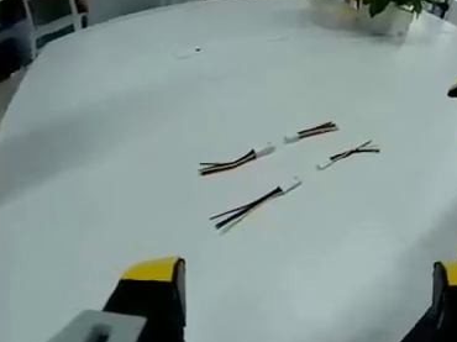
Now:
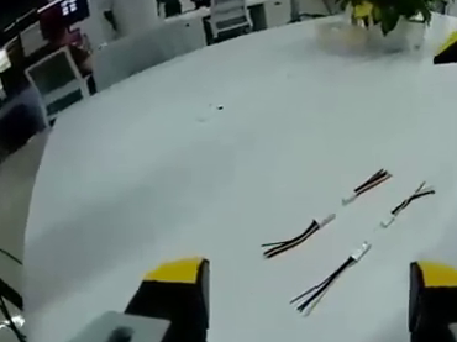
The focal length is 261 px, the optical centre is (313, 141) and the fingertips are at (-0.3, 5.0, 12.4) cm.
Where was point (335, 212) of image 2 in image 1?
[275, 146]
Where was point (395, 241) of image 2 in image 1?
[327, 184]
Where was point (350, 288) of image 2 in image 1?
[272, 215]
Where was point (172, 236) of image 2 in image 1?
[123, 149]
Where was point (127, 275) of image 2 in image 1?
[75, 180]
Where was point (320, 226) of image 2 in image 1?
[257, 156]
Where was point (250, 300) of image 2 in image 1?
[174, 210]
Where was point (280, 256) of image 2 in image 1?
[214, 175]
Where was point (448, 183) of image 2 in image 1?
[395, 148]
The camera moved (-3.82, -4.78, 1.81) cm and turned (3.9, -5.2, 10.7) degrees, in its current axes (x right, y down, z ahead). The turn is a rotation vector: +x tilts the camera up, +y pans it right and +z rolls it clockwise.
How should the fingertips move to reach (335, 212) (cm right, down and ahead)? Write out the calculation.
Match in image 1: (275, 146)
Lens distortion: small
Without the rotation = (275, 146) rotated by (-3.9, 5.2, -10.7) degrees = (302, 168)
Disparity in y = 168 - 212 = -44 px
Pixels from centre = 168 - 141 = 27 px
Depth = (focal length · move down - pixels from centre · move ahead) / disparity = (261 · (-4.78) - 27 · 1.81) / (-44) = (-1247.58 - 48.87) / (-44) = -1296.45 / (-44) = 29.5 cm
Right of the camera ≈ 2.6 cm
Down from the camera ≈ 8.2 cm
From the fingertips = (right, down, depth) - fingertips = (2.6, 8.2, 29.5) - (-0.3, 5.0, 12.4) = (2.9, 3.2, 17.1) cm
Is that point where the fingertips would close? no
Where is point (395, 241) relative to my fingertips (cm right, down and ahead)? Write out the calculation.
Match in image 1: (327, 184)
Lens distortion: too large to triangulate
Estimated depth ≈ 25.7 cm
Right of the camera ≈ 8.9 cm
Down from the camera ≈ 10.8 cm
From the fingertips = (right, down, depth) - fingertips = (8.9, 10.8, 25.7) - (-0.3, 5.0, 12.4) = (9.2, 5.8, 13.3) cm
Is that point where the fingertips would close? no
